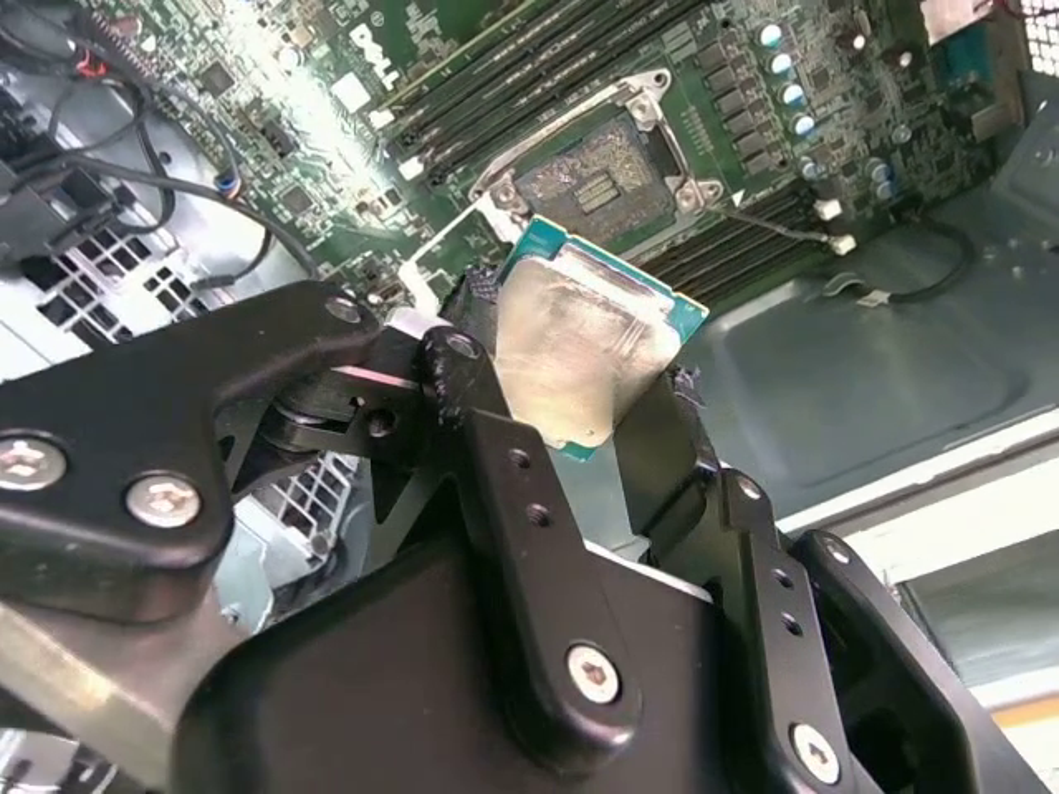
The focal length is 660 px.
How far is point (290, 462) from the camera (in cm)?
9.8
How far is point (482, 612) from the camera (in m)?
0.071
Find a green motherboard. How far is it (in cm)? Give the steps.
Pixel: (637, 123)
Opposite edges: (239, 153), (990, 153)
Size in the image = 990 - 239 = 751 px
Actual size ≈ 34.0 cm
Distance from the camera = focal length * actual size / size in the image = 660 * 34.0 / 751 = 29.9 cm
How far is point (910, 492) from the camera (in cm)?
21.1
